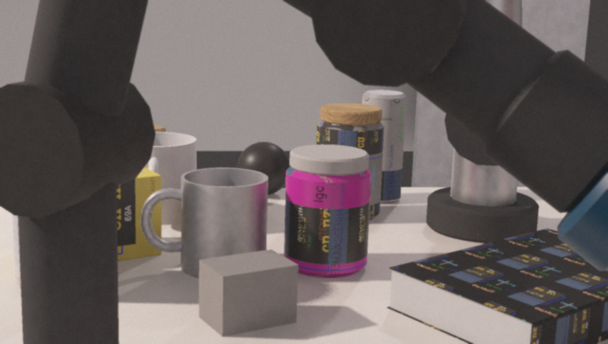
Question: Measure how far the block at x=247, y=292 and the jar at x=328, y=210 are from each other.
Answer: 144 millimeters.

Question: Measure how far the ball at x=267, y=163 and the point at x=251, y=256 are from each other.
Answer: 367 millimeters.

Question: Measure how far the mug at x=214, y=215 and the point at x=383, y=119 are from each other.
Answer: 340 millimeters.

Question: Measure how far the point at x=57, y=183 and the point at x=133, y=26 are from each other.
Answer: 86 millimeters.

